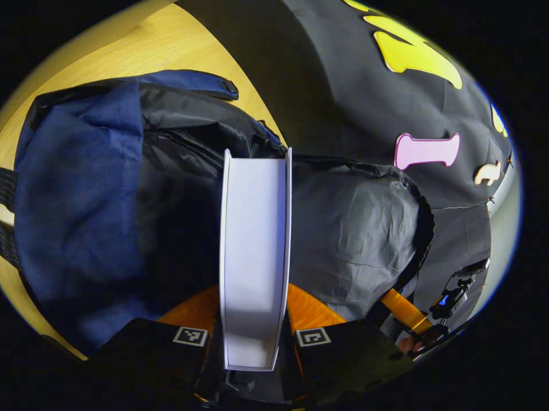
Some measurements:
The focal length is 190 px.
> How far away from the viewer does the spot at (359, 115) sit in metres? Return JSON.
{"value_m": 0.38}
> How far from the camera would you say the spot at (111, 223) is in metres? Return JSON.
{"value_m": 0.08}
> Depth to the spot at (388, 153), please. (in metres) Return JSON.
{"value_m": 0.48}
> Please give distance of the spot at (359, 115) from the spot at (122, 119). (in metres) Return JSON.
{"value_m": 0.49}
